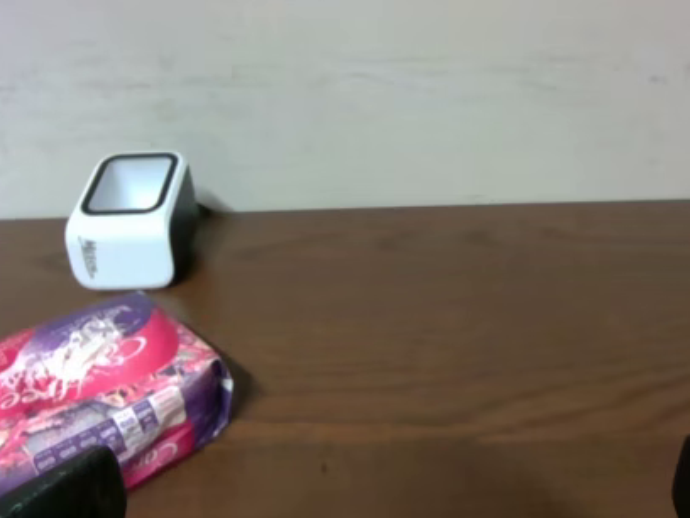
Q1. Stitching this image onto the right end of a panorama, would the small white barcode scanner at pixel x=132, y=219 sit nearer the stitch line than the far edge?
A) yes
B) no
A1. A

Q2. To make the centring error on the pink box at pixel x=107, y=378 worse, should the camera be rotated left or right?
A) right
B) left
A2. A

